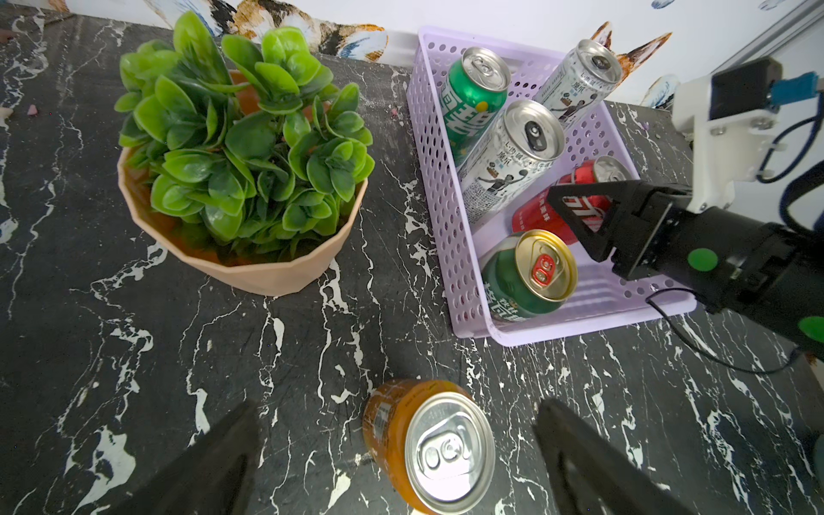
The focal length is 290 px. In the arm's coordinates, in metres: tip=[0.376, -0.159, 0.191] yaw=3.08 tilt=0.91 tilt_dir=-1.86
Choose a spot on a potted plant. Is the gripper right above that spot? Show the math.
Potted plant: at (244, 167)
Going straight down, the gripper lands at: (344, 396)
Offset right in the picture ≈ -0.075 m
Offset up in the picture ≈ 0.106 m
Picture right, in the arm's axes = (cos(yaw), sin(yaw)) = (cos(3.08), sin(3.08)) = (-0.998, 0.062)
Picture up, in the arm's axes = (-sin(yaw), cos(yaw)) = (-0.062, -0.998)
Move = offset right × picture right + offset up × picture up = -0.075 × (-0.998, 0.062) + 0.106 × (-0.062, -0.998) = (0.068, -0.110) m
Goal = tip + move = (0.376, -0.159) + (0.068, -0.110) = (0.444, -0.269) m
Distance to move = √(0.068² + (-0.110)²) = 0.129 m
Lined up (within 0.02 m)? 0.129 ≥ 0.02, so no
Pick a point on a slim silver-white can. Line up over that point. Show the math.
Slim silver-white can: at (588, 74)
Going straight down, the gripper lands at: (344, 396)
Offset right in the picture ≈ 0.198 m
Offset up in the picture ≈ 0.269 m
Picture right, in the arm's axes = (cos(yaw), sin(yaw)) = (cos(3.08), sin(3.08)) = (-0.998, 0.062)
Picture up, in the arm's axes = (-sin(yaw), cos(yaw)) = (-0.062, -0.998)
Move = offset right × picture right + offset up × picture up = 0.198 × (-0.998, 0.062) + 0.269 × (-0.062, -0.998) = (-0.214, -0.256) m
Goal = tip + move = (0.376, -0.159) + (-0.214, -0.256) = (0.162, -0.415) m
Distance to move = √((-0.214)² + (-0.256)²) = 0.334 m
Lined up before the move (within 0.02 m)? 0.334 ≥ 0.02, so no
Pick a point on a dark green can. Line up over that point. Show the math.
Dark green can: at (528, 269)
Going straight down, the gripper lands at: (344, 396)
Offset right in the picture ≈ 0.118 m
Offset up in the picture ≈ 0.083 m
Picture right, in the arm's axes = (cos(yaw), sin(yaw)) = (cos(3.08), sin(3.08)) = (-0.998, 0.062)
Picture up, in the arm's axes = (-sin(yaw), cos(yaw)) = (-0.062, -0.998)
Move = offset right × picture right + offset up × picture up = 0.118 × (-0.998, 0.062) + 0.083 × (-0.062, -0.998) = (-0.123, -0.076) m
Goal = tip + move = (0.376, -0.159) + (-0.123, -0.076) = (0.253, -0.235) m
Distance to move = √((-0.123)² + (-0.076)²) = 0.145 m
Lined up before the move (within 0.02 m)? 0.145 ≥ 0.02, so no
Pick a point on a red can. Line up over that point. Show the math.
Red can: at (533, 215)
Going straight down, the gripper lands at: (344, 396)
Offset right in the picture ≈ 0.194 m
Offset up in the picture ≈ 0.174 m
Picture right, in the arm's axes = (cos(yaw), sin(yaw)) = (cos(3.08), sin(3.08)) = (-0.998, 0.062)
Picture up, in the arm's axes = (-sin(yaw), cos(yaw)) = (-0.062, -0.998)
Move = offset right × picture right + offset up × picture up = 0.194 × (-0.998, 0.062) + 0.174 × (-0.062, -0.998) = (-0.204, -0.162) m
Goal = tip + move = (0.376, -0.159) + (-0.204, -0.162) = (0.172, -0.321) m
Distance to move = √((-0.204)² + (-0.162)²) = 0.260 m
Lined up before the move (within 0.02 m)? 0.260 ≥ 0.02, so no
